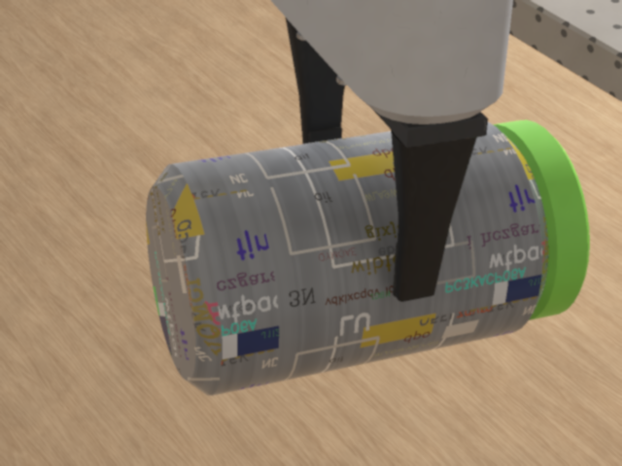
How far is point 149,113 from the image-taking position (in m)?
2.239

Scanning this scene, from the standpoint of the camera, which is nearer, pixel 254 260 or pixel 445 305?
pixel 254 260

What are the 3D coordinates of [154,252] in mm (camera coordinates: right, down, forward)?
(-51, 6, 403)

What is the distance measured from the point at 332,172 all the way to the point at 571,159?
1.813m

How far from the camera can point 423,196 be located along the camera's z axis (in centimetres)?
34.1

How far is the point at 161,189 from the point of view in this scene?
1.230 ft

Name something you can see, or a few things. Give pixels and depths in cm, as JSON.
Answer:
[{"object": "jar", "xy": [325, 255], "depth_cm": 36.3}]

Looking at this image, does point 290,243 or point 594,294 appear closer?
point 290,243

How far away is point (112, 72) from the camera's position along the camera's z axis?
2340mm

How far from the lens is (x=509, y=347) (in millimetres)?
1792

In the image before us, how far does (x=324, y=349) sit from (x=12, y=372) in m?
1.457

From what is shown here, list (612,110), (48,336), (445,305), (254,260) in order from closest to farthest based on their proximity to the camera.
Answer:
(254,260) → (445,305) → (48,336) → (612,110)

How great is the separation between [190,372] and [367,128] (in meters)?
1.842

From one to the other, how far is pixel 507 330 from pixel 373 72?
0.123 meters

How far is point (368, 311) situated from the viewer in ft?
1.218

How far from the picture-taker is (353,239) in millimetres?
366

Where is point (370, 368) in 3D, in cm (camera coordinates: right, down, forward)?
(8.5, 19.3, 176.1)

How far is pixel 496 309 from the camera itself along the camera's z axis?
15.35 inches
